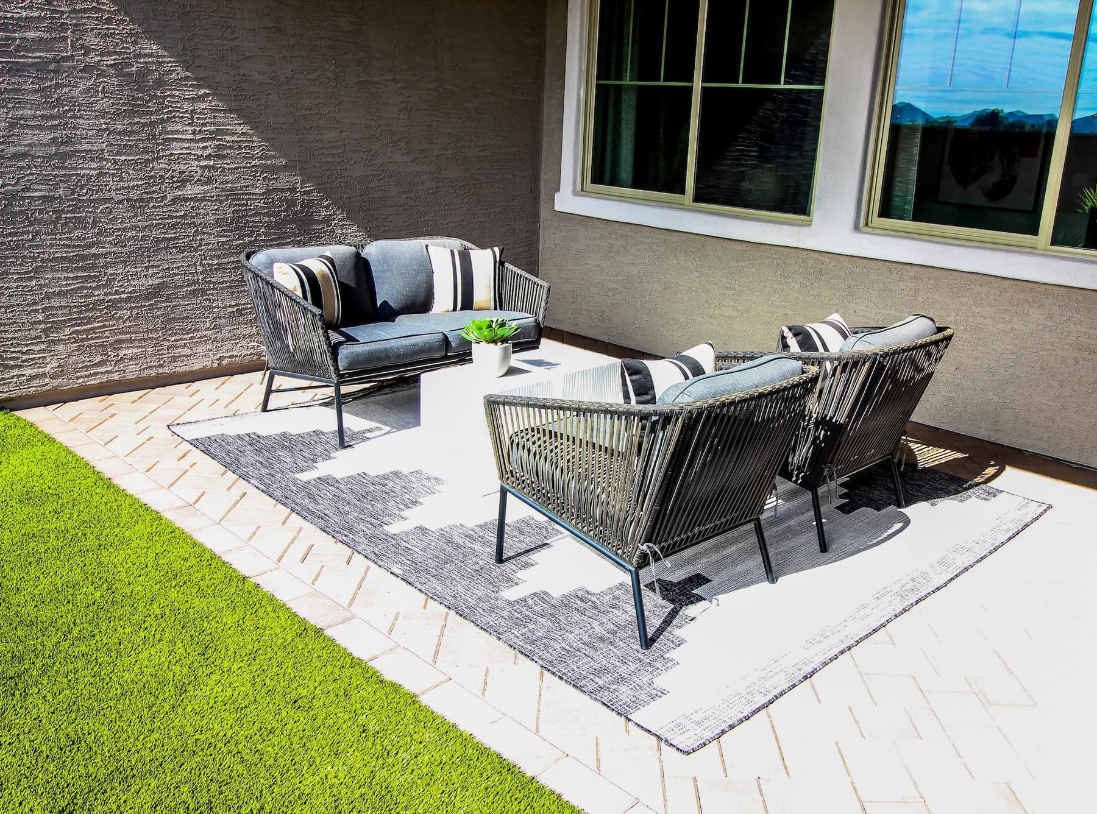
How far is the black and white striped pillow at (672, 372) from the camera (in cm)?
359.6
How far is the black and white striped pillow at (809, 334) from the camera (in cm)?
432.0
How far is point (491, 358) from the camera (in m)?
4.918
